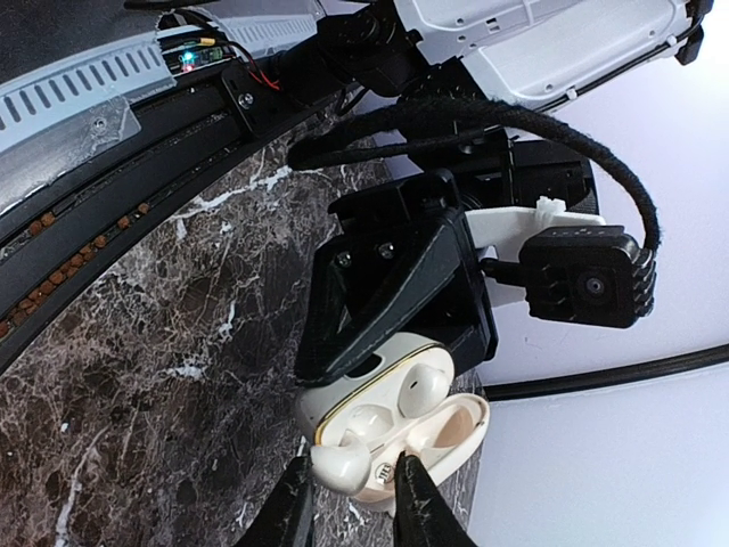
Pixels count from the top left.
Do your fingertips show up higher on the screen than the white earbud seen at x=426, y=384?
No.
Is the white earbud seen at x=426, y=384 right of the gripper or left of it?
Right, I think.
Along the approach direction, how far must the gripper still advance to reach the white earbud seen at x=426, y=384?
25 mm forward.
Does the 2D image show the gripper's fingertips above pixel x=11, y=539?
Yes.
